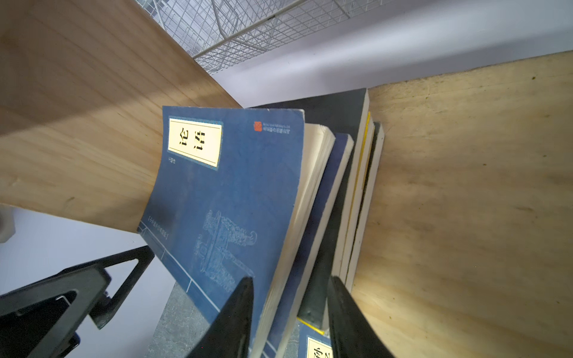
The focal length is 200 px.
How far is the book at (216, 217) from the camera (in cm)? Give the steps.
Actual size ≈ 12.7 cm
Endpoints: (190, 297), (253, 109)
Apparent size = √((253 - 190)² + (297 - 109)²) = 198 px
Depth = focal length · actual size / apparent size = 200 · 12.7 / 198 = 12.8 cm
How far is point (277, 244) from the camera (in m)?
0.11
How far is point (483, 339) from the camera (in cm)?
10.2
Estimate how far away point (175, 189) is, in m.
0.19
